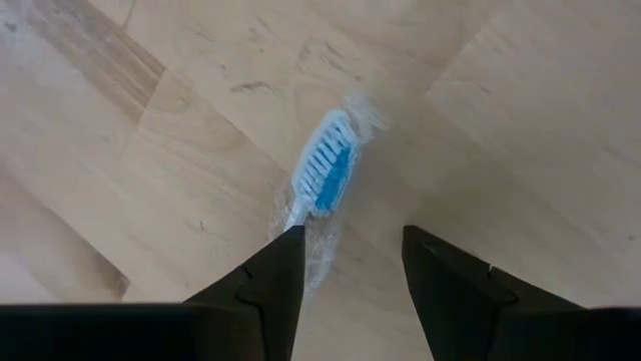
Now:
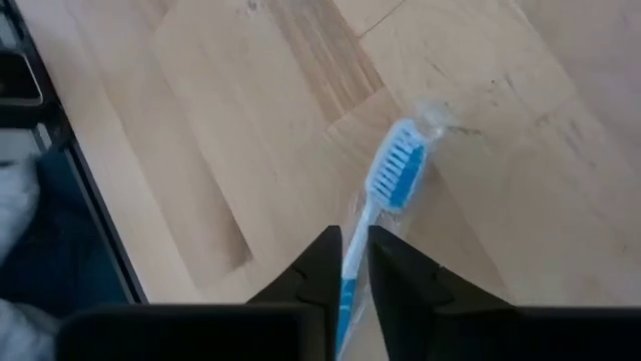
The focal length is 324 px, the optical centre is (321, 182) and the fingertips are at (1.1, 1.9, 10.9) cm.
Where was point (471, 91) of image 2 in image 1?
[237, 46]
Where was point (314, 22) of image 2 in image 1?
[78, 25]
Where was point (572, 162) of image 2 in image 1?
[344, 83]
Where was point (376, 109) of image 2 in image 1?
[169, 94]
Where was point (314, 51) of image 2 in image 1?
[91, 55]
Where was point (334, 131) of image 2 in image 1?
[144, 130]
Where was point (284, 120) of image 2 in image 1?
[97, 136]
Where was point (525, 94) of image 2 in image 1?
[281, 31]
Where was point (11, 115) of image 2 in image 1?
out of view
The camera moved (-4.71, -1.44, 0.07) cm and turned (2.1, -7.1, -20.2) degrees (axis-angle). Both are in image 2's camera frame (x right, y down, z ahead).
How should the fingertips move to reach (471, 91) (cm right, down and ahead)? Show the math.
In image 1: (237, 46)
Lens distortion: small
Corrected for the turn = (237, 46) rotated by (-2.1, 7.1, 20.2) degrees = (327, 48)
Disparity in x = 327 - 471 = -144 px
Pixels from centre = 327 - 321 = 6 px
Depth = (focal length * move right - pixels from centre * move ahead) / disparity = (324 * (-4.71) - 6 * 0.07) / (-144) = (-1526.04 - 0.42) / (-144) = -1526.46 / (-144) = 10.6 cm
Right of the camera = (x - centre x) * depth / focal length = (471 - 321) * 10.6 / 324 = 4.9 cm
Down from the camera = (y - centre y) * depth / focal length = (91 - 182) * 10.6 / 324 = -3.0 cm
Offset = (right, down, depth) - fingertips = (4.9, -3.0, 10.6) - (1.1, 1.9, 10.9) = (3.8, -4.9, -0.3) cm
Between the fingers? no
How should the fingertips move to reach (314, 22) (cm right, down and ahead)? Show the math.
In image 1: (78, 25)
Lens distortion: small
Corrected for the turn = (78, 25) rotated by (-2.1, 7.1, 20.2) degrees = (198, -12)
Disparity in x = 198 - 314 = -116 px
Pixels from centre = 198 - 321 = -123 px
Depth = (focal length * move right - pixels from centre * move ahead) / disparity = (324 * (-4.71) - (-123) * 0.07) / (-116) = (-1526.04 - (-8.61)) / (-116) = -1517.43 / (-116) = 13.1 cm
Right of the camera = (x - centre x) * depth / focal length = (314 - 321) * 13.1 / 324 = -0.3 cm
Down from the camera = (y - centre y) * depth / focal length = (22 - 182) * 13.1 / 324 = -6.5 cm
Offset = (right, down, depth) - fingertips = (-0.3, -6.5, 13.1) - (1.1, 1.9, 10.9) = (-1.4, -8.4, 2.2) cm
Between the fingers? no
